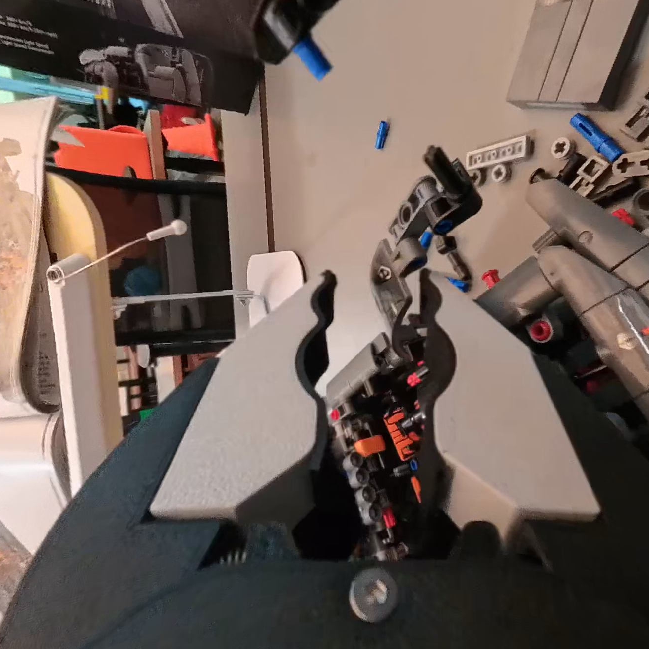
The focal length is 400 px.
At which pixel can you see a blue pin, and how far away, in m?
[312,59], 0.088 m

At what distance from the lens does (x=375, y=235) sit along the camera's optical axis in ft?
0.85

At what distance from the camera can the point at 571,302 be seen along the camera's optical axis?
97 mm

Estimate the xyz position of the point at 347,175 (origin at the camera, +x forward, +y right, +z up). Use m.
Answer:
(0.283, 0.019, 0.107)

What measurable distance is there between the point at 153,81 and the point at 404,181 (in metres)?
0.31

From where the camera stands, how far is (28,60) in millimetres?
369

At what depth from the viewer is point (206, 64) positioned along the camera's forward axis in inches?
15.53

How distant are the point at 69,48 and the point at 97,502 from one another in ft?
1.41

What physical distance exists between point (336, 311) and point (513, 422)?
0.810 feet

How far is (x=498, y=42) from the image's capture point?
0.528 ft

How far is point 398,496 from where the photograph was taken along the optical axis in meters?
0.18

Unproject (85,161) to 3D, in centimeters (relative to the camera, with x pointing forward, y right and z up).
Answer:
(148.5, -79.7, 56.2)

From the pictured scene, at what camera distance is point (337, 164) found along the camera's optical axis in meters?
0.29

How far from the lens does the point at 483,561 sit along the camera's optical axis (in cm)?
5.1
